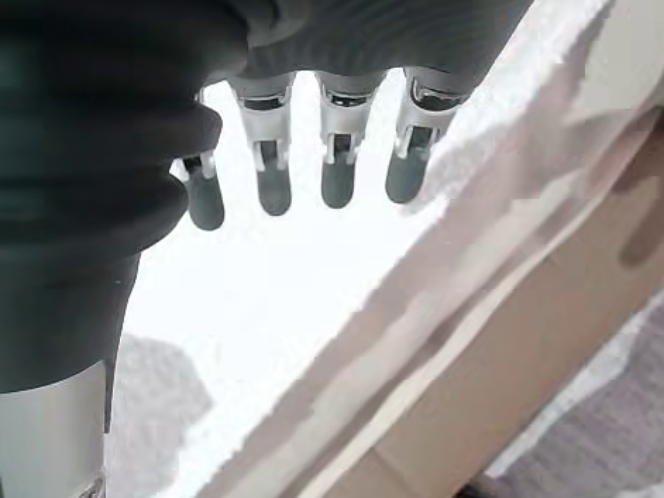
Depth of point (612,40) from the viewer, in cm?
Somewhere near 32 centimeters.

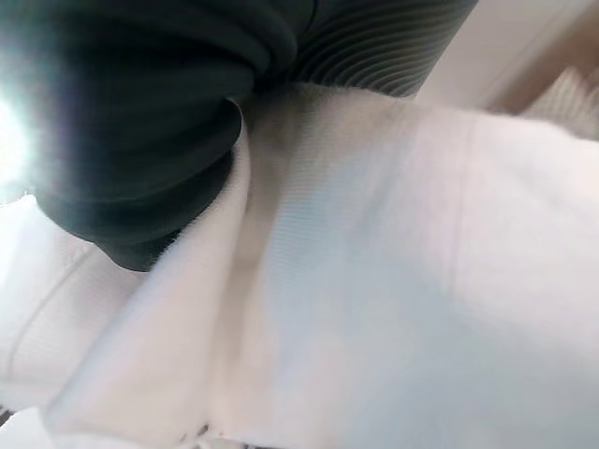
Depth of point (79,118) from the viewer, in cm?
Somewhere near 5 centimeters.

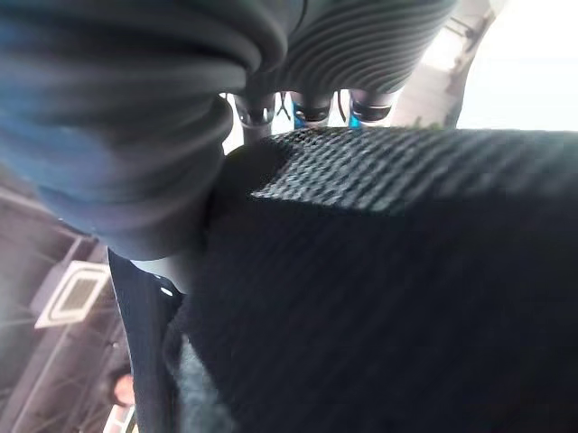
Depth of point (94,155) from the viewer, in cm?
Somewhere near 5 centimeters.

